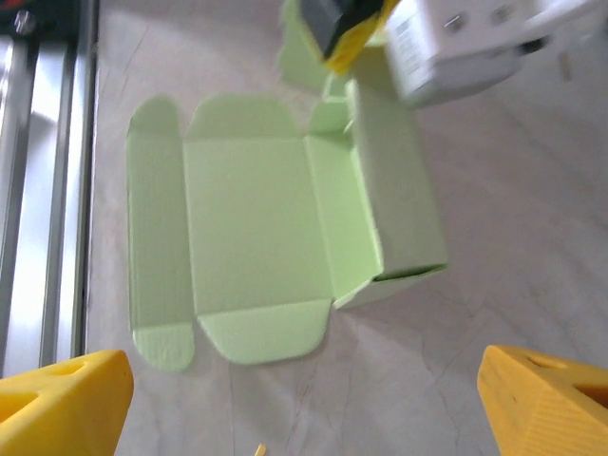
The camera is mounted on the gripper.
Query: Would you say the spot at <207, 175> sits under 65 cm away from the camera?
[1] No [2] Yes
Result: 2
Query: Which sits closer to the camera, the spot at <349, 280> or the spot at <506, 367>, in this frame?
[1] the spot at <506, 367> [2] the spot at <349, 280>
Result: 1
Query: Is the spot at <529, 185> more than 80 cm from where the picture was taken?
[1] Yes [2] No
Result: 2
